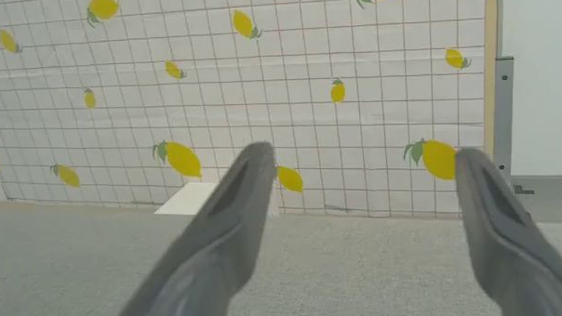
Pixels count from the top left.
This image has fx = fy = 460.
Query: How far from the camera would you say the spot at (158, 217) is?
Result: Its depth is about 55.6 centimeters.
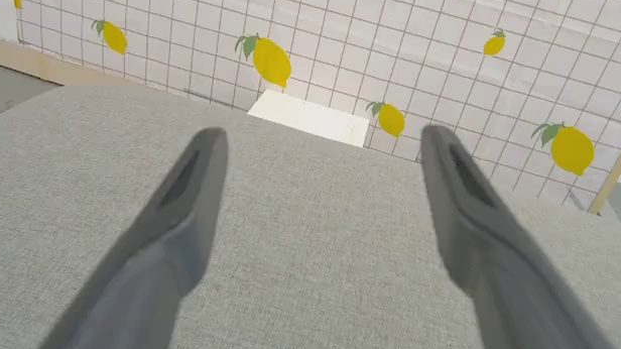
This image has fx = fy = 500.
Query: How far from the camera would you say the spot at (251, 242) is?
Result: Its depth is about 32.2 centimeters.
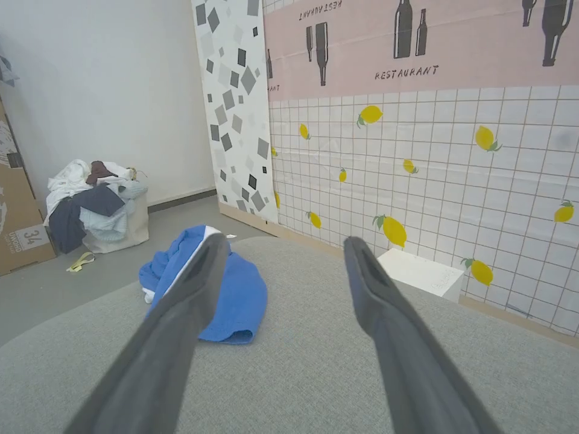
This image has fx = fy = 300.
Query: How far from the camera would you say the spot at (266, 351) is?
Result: Its depth is about 31.9 centimeters.
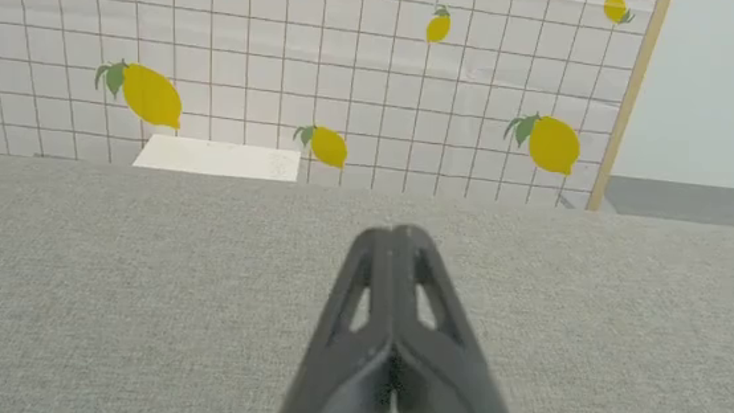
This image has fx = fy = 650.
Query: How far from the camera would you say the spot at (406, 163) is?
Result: Its depth is about 97.9 centimeters.
